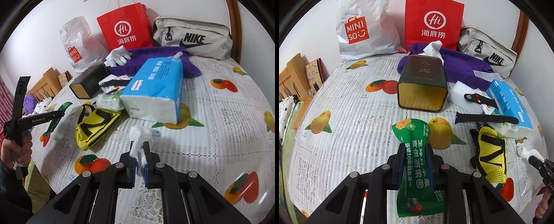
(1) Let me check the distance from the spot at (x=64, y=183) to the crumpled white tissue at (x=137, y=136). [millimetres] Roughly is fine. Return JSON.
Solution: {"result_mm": 177}
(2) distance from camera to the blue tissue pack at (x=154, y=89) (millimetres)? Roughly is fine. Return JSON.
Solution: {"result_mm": 149}
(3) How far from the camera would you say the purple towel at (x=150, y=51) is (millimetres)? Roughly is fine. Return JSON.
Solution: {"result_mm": 409}
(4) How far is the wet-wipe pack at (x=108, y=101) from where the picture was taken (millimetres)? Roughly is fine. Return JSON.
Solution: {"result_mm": 170}
